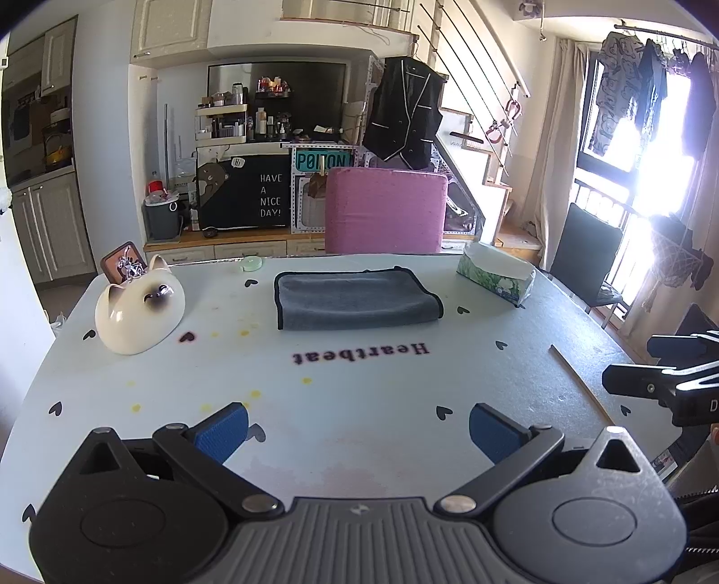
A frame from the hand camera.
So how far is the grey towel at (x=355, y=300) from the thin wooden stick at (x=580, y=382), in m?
0.457 m
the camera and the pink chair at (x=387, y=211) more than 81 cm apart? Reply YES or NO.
YES
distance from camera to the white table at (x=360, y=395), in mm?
464 mm
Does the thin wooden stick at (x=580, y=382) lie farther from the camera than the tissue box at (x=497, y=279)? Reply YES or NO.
NO
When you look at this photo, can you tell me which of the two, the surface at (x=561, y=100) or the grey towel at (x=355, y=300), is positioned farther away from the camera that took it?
the surface at (x=561, y=100)
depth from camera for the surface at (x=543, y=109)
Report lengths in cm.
222.9 cm
